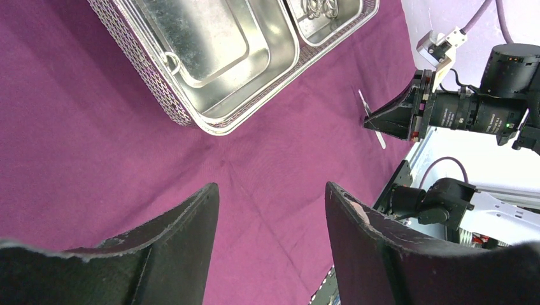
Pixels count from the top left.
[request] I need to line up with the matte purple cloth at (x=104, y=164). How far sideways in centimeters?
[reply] left 14.6 centimeters
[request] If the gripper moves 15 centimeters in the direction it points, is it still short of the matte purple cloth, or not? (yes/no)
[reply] no
